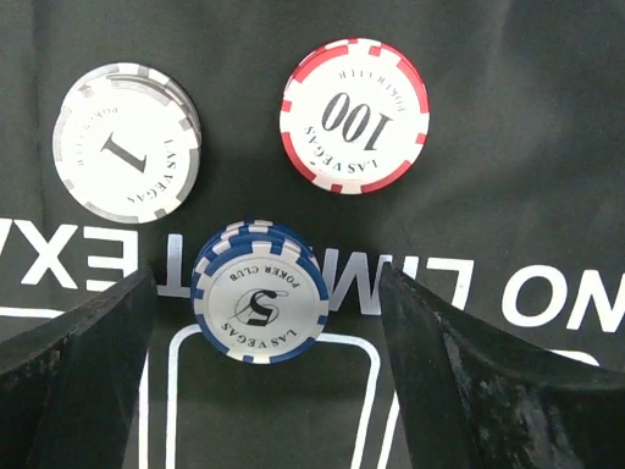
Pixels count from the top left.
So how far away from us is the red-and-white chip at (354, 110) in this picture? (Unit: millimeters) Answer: approximately 127 mm
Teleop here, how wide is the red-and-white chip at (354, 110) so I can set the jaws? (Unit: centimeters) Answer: approximately 4.0 cm
